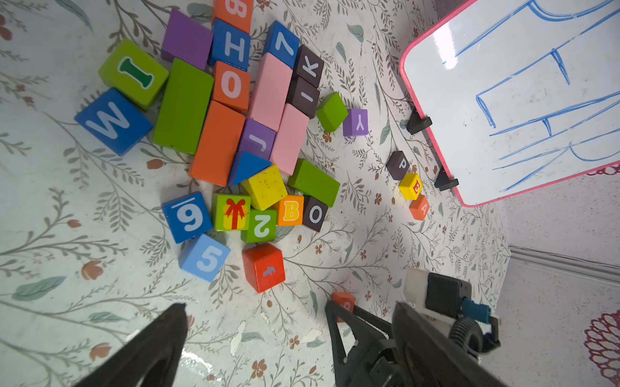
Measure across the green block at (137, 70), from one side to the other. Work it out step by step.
Physical span: about 2.9 cm
Opposite edges: (121, 92), (149, 55)
Span in pixels = sqrt((149 - 121)^2 + (92 - 55)^2) = 46 px
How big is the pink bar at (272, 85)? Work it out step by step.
Physical span: about 6.0 cm
Opposite edges: (262, 124), (279, 59)
Span in pixels = sqrt((279 - 262)^2 + (124 - 59)^2) = 67 px
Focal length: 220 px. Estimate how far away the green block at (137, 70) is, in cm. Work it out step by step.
Distance = focal length * physical span / span in pixels = 220 * 2.9 / 46 = 13.9 cm
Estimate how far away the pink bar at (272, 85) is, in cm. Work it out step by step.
Distance = focal length * physical span / span in pixels = 220 * 6.0 / 67 = 19.7 cm
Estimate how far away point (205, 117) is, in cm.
17.2
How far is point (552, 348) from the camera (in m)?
0.618
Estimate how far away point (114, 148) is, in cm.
14.2
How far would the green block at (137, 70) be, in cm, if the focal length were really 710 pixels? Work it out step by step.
Distance = focal length * physical span / span in pixels = 710 * 2.9 / 46 = 44.8 cm
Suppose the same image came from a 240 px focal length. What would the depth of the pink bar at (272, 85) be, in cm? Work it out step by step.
Distance = focal length * physical span / span in pixels = 240 * 6.0 / 67 = 21.5 cm
